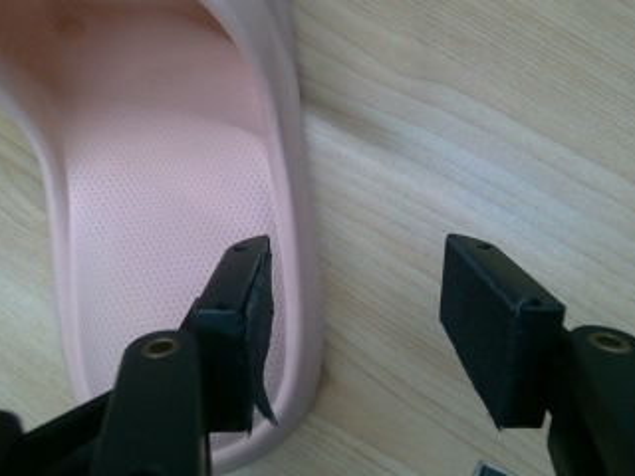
Looking through the camera, point [126, 153] is about 15.1 cm away.
From the lens, point [459, 205] is about 17.2 cm away.
The distance of point [459, 205] from point [126, 153] is about 12.7 cm.
From where the picture was taken, point [322, 233] is about 17.1 cm away.
